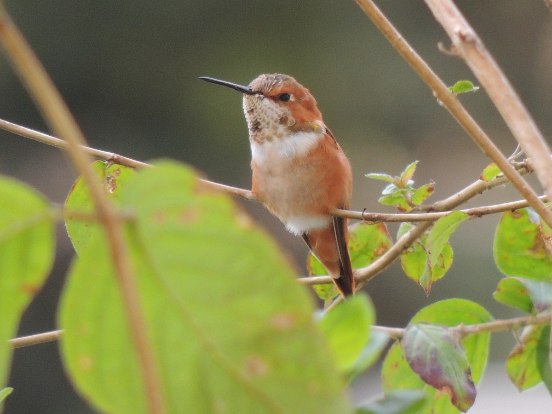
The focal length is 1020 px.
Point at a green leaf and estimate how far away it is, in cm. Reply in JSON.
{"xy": [86, 203], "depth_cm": 29.0}
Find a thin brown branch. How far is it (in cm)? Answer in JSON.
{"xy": [411, 234], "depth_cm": 29.1}
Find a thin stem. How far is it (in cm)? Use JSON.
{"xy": [391, 331], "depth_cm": 25.0}
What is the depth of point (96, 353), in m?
0.183
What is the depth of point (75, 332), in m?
0.183
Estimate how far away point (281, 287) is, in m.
0.178
